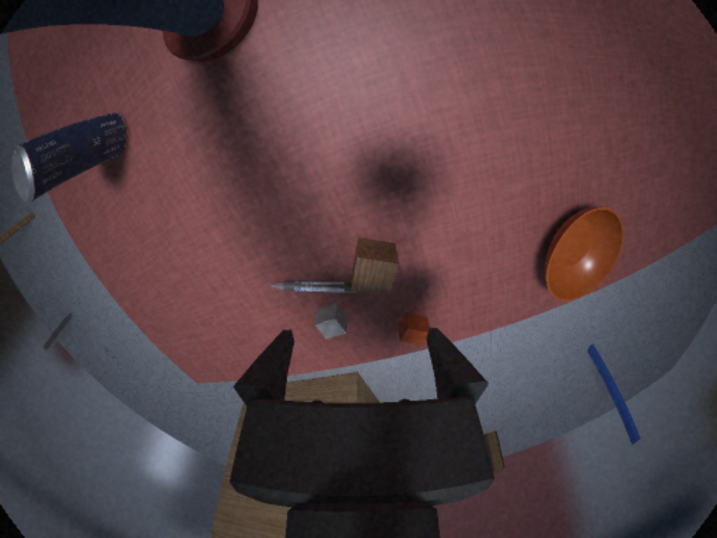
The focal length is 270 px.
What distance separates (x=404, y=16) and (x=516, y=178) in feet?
0.59

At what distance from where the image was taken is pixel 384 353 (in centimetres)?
36.7

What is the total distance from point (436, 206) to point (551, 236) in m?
0.15

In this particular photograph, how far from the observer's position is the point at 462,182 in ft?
0.74

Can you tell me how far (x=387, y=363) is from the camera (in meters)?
1.38

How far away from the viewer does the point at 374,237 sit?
26.1 cm

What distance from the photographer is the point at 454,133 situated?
0.20 meters

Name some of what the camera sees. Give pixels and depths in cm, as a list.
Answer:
- bowl [583, 252]: 25.5 cm
- block [374, 266]: 23.5 cm
- marker [314, 286]: 28.6 cm
- can [93, 152]: 14.5 cm

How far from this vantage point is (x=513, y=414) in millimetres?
1915

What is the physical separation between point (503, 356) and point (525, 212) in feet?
4.71

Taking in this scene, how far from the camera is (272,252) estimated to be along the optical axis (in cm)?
27.4

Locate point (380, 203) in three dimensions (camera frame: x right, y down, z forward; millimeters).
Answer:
(20, -60, 240)

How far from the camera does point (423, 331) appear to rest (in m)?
0.30

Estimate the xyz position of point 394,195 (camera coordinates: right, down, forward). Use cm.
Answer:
(3.3, -6.7, 23.5)

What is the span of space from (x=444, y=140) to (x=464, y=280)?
0.16 meters

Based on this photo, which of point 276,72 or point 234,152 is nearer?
point 276,72
